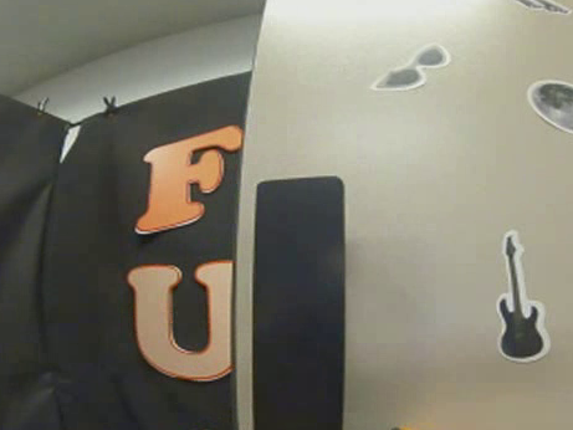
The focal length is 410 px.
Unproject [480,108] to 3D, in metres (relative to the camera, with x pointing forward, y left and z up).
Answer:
(0.195, -0.105, 0.071)

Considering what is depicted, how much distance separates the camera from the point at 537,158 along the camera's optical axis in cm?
17.5

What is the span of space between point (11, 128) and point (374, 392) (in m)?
1.042

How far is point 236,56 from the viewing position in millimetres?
1869

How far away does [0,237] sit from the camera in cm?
71.7

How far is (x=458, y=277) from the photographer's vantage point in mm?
166

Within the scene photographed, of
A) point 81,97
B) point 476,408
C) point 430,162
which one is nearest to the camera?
point 476,408

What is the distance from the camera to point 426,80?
0.212 metres

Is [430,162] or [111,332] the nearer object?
[430,162]

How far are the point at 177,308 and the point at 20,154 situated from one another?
0.591m

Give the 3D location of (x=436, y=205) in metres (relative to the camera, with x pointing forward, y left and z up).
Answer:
(0.181, -0.072, 0.007)

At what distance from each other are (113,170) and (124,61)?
4.102 ft

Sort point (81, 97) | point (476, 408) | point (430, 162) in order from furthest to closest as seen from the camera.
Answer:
point (81, 97) → point (430, 162) → point (476, 408)

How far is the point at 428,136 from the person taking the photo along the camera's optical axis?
0.647ft

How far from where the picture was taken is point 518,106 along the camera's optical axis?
0.188 meters

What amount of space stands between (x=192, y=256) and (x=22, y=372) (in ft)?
1.580

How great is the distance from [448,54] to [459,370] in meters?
0.206

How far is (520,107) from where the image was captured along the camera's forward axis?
18.8cm

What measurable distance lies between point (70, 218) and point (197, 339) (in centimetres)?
51.4

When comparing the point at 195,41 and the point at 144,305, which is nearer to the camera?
the point at 144,305

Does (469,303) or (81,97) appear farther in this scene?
(81,97)

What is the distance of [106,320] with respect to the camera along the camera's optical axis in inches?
34.86

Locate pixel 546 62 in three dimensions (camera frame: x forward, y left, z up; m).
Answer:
(0.194, -0.158, 0.118)
